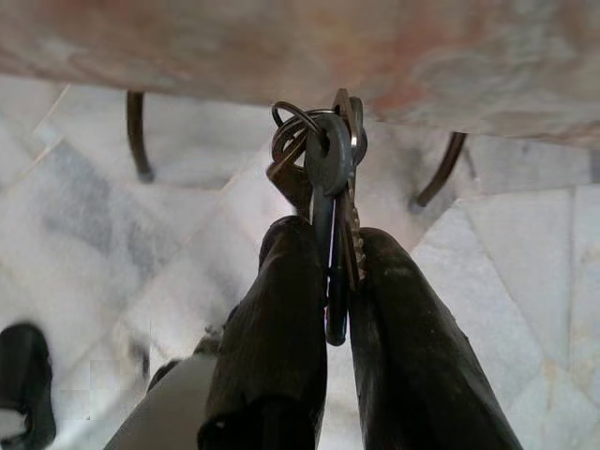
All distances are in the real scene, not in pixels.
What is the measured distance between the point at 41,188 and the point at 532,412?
3.123 feet

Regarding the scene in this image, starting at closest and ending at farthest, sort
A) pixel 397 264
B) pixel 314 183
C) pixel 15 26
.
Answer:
pixel 397 264 → pixel 314 183 → pixel 15 26

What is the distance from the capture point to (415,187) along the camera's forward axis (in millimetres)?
676

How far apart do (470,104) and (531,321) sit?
0.541 m

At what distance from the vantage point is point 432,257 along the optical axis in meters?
0.675

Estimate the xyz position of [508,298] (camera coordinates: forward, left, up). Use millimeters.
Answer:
(690, -401, -146)

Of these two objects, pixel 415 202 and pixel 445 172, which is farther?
pixel 415 202

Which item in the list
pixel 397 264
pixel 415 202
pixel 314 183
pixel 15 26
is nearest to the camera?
pixel 397 264

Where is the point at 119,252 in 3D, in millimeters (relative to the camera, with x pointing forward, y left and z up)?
(616, 286, -53)

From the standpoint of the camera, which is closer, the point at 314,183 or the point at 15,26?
the point at 314,183

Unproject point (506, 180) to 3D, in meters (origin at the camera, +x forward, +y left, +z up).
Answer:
(0.699, -0.402, 0.075)

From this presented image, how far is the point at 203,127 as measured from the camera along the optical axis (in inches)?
25.22

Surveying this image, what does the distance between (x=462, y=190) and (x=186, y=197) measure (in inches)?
19.53

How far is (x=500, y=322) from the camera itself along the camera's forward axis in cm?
68.7

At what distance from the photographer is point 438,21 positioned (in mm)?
236

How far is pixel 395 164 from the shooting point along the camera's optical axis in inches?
26.58

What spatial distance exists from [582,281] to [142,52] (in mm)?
829

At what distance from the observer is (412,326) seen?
0.198ft

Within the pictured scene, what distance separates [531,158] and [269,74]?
0.614m

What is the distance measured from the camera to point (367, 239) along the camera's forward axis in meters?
0.081

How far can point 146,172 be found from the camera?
596 millimetres

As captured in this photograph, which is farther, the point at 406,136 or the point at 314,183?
the point at 406,136

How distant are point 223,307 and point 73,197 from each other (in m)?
0.305
